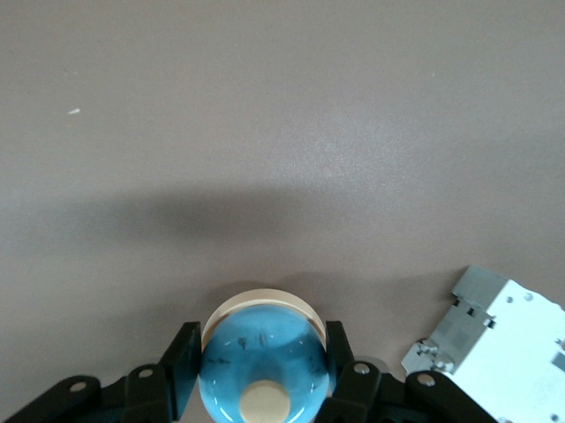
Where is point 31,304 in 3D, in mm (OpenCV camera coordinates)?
(-146, 53, 195)

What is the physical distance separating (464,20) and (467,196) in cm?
9.9

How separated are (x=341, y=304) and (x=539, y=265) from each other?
11.9 cm

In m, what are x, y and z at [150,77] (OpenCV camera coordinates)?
(-0.075, -0.076, 0.189)

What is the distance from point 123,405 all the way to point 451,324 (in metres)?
0.166

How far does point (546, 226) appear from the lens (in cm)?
19.7

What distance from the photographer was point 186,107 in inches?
7.50

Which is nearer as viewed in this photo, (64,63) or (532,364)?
(532,364)

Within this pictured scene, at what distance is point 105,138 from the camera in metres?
0.191

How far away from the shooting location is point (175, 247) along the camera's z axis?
0.638 ft

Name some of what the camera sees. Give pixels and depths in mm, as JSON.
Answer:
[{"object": "blue dome-shaped bell", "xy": [263, 358], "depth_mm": 131}, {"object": "white block", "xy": [494, 344], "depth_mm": 166}]

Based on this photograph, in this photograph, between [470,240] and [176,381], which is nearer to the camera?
[176,381]

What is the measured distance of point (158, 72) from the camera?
18.9 centimetres

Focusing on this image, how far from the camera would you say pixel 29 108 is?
189mm

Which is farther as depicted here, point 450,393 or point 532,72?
point 532,72

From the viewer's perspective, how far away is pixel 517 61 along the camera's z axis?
0.630 ft

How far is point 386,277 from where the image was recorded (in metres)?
0.198

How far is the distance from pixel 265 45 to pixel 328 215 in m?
0.102
